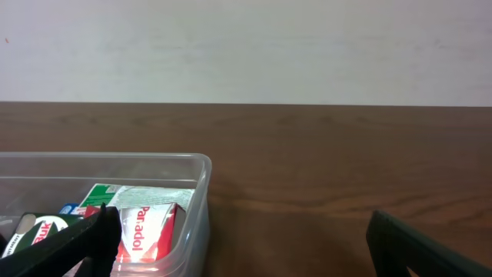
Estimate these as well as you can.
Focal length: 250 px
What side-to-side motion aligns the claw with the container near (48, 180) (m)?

0.244 m left

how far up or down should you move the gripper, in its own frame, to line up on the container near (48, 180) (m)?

0.106 m down

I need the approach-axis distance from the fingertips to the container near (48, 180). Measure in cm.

18.4 cm

